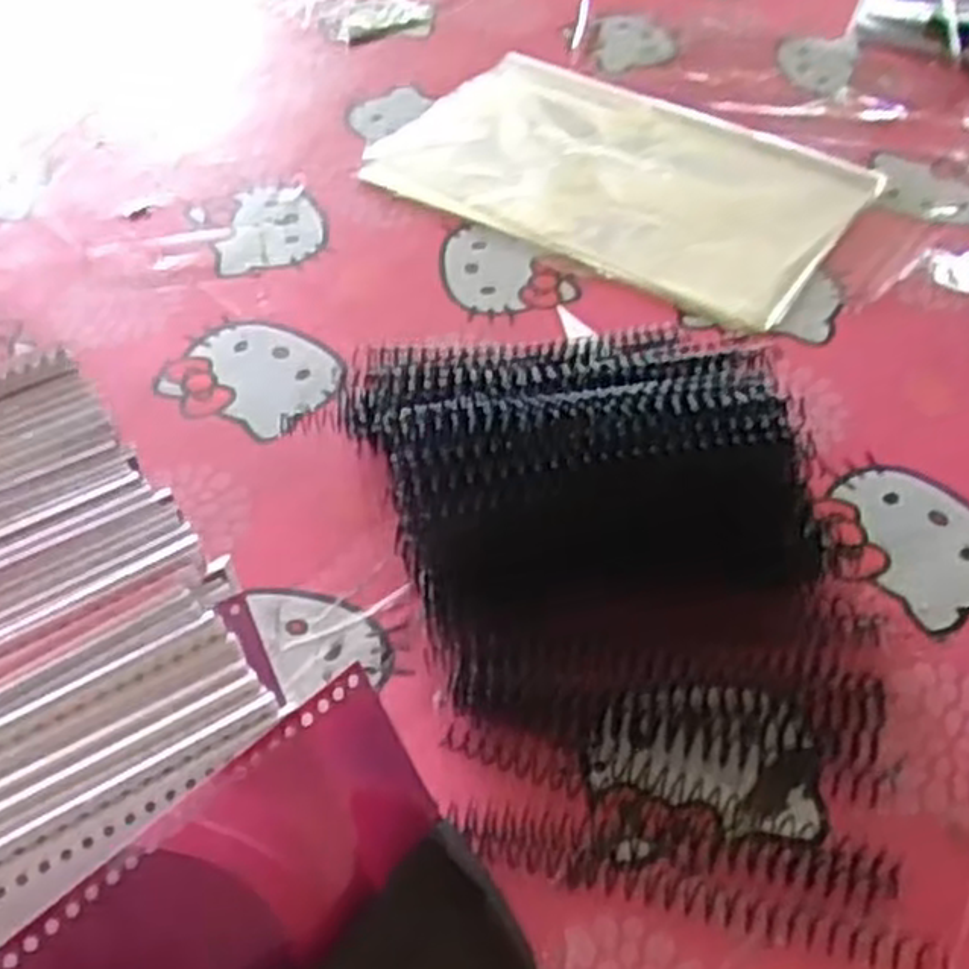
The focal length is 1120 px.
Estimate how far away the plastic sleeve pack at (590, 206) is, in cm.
66.1
